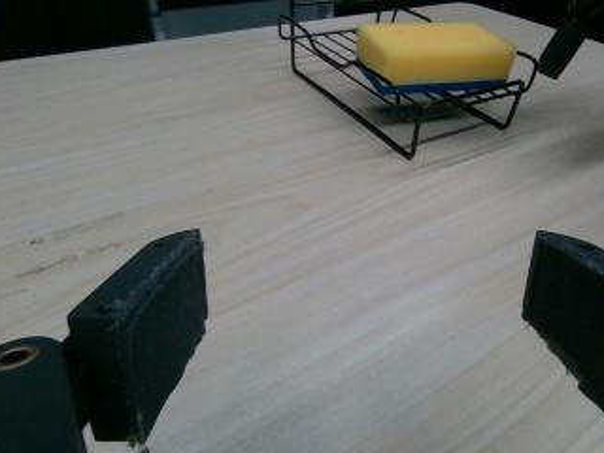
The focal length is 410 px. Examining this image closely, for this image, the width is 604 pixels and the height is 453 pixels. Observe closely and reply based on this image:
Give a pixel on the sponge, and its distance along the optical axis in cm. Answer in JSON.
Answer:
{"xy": [433, 51], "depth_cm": 29.7}

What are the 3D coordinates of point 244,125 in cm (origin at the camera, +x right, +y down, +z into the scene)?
(-4.7, -8.4, 34.5)

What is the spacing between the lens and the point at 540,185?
282 mm

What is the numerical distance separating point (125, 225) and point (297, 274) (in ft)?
0.364

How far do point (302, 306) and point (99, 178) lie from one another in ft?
0.586

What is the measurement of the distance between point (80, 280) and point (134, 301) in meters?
0.176

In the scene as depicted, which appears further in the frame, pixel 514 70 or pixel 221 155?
pixel 514 70

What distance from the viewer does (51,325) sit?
201 millimetres

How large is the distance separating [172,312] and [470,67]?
308 millimetres

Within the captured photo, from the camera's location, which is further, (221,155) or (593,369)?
(221,155)

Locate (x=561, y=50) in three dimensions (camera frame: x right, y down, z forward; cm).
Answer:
(19.4, -13.2, 29.1)

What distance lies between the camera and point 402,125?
34.6 centimetres

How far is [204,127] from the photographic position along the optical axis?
13.49 inches

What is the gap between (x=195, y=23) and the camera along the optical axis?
1534 mm

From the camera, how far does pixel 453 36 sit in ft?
1.032

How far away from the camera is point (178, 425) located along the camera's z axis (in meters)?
0.165

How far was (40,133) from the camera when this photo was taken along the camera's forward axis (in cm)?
33.5

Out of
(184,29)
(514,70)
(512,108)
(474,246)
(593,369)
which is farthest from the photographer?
(184,29)
